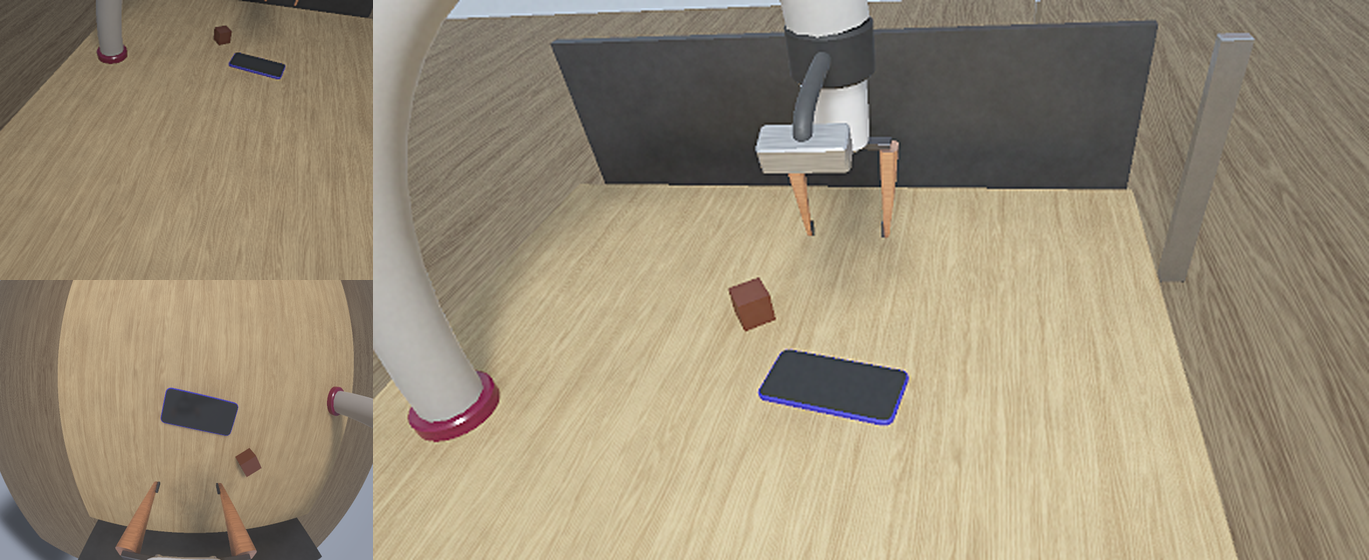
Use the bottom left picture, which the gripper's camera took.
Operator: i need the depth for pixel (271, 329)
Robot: 27.5 cm
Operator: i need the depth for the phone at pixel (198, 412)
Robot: 31.8 cm
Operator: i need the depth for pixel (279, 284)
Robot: 23.6 cm
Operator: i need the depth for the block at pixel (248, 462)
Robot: 31.4 cm
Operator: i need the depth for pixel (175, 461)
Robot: 35.8 cm
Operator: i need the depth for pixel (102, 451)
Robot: 35.2 cm
